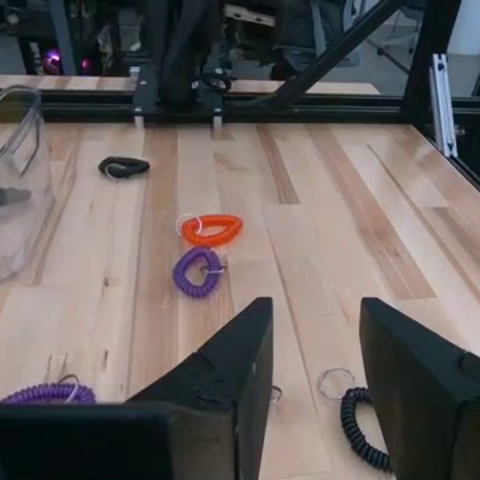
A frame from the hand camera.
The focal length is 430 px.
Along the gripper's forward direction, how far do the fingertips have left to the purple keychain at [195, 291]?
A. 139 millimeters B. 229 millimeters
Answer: B.
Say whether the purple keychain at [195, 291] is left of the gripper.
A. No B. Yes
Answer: B.
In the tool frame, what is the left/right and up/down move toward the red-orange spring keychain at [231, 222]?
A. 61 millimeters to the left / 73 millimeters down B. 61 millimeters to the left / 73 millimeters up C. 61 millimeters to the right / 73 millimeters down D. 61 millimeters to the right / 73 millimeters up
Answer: A.
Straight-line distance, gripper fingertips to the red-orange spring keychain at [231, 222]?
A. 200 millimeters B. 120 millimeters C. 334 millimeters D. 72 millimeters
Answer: C.
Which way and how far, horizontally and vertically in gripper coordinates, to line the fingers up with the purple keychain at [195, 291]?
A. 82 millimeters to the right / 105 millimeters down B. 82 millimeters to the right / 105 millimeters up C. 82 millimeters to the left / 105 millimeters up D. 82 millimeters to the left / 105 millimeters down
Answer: D.
